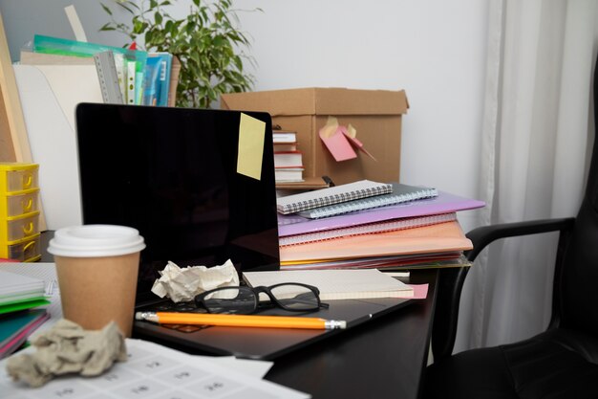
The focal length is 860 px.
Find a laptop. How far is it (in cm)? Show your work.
Location: (193, 212)
Opposite edges: (98, 103), (308, 342)
Size in the image = √((308 - 98)² + (342 - 103)²) = 318 px
True size ≈ 33.7 cm
Distance from the camera = focal length × true size / size in the image = 860 × 33.7 / 318 = 91.1 cm
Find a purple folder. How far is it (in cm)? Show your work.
Location: (377, 214)
Opposite edges: (278, 228), (482, 201)
Size in the image = √((482 - 278)² + (228 - 201)²) = 206 px
True size ≈ 26.0 cm
Distance from the camera = focal length × true size / size in the image = 860 × 26.0 / 206 = 108.5 cm
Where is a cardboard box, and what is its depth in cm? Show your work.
Location: (349, 111)
Opposite edges: (223, 96), (398, 145)
Size in the image = √((398 - 223)² + (145 - 96)²) = 182 px
True size ≈ 31.4 cm
Distance from the camera = focal length × true size / size in the image = 860 × 31.4 / 182 = 148.4 cm
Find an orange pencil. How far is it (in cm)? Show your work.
Location: (240, 320)
Opposite edges: (135, 316), (345, 323)
Size in the image = √((345 - 135)² + (323 - 316)²) = 210 px
True size ≈ 19.8 cm
Distance from the camera = focal length × true size / size in the image = 860 × 19.8 / 210 = 81.1 cm
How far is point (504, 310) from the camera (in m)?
1.634
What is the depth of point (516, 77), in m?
1.586
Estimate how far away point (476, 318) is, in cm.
168.3
